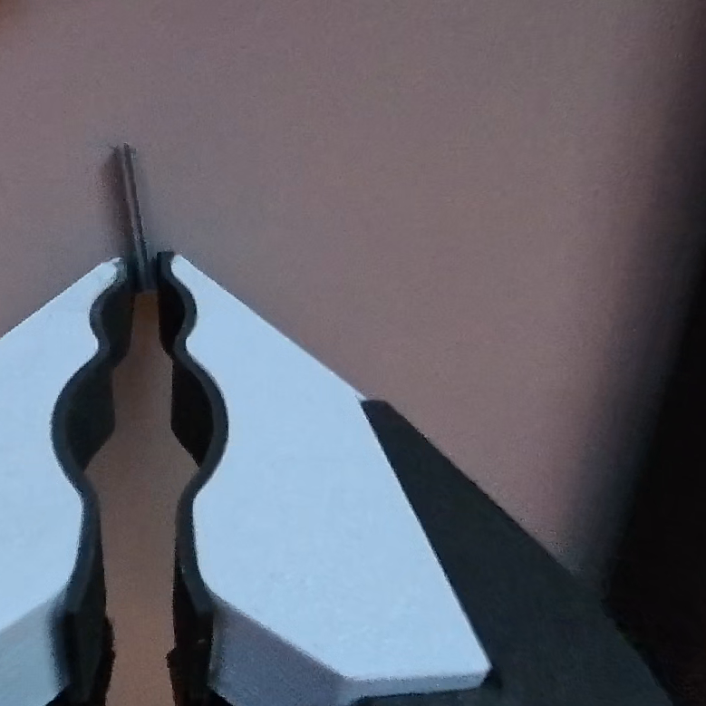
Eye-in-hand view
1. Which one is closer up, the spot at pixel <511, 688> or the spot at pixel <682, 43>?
The closer one is the spot at pixel <511, 688>.
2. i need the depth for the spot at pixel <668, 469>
180 millimeters or so.
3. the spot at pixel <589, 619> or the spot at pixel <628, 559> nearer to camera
The spot at pixel <589, 619>, I think.
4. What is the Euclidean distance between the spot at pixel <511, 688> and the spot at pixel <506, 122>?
I get 117 millimeters.
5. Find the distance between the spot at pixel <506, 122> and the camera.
I'd say 158 millimeters.
